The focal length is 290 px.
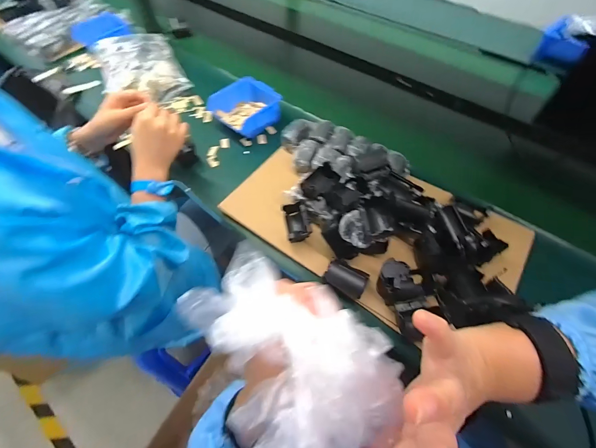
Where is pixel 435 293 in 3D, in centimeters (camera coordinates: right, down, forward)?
(21.4, 10.7, 44.9)

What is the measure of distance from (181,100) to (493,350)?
2.700 ft

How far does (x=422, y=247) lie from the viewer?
472 mm

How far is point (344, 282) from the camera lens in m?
0.469

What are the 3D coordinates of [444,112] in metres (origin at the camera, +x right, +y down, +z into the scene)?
(0.376, -0.285, 0.741)

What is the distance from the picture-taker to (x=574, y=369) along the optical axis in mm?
208

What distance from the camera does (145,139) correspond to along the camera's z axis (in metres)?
0.509

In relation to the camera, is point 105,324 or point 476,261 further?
point 105,324

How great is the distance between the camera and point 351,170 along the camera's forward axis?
0.563 m

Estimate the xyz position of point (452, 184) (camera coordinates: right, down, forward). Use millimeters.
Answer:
(421, -108, 790)

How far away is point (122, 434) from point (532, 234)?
1.314 m

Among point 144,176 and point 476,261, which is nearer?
point 476,261

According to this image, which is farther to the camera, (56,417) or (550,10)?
(550,10)

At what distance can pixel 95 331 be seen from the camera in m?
0.542

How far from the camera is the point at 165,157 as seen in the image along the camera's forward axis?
0.522 metres

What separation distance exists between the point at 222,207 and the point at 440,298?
0.407m

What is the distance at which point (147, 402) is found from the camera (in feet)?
3.408

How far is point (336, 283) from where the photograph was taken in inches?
18.76

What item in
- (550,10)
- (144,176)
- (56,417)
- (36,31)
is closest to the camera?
(144,176)

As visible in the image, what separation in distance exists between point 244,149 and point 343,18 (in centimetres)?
94.4

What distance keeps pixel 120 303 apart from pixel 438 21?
5.239 feet

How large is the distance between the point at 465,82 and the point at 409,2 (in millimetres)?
894

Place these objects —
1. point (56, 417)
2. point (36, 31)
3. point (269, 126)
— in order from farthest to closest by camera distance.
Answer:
point (56, 417) > point (36, 31) > point (269, 126)
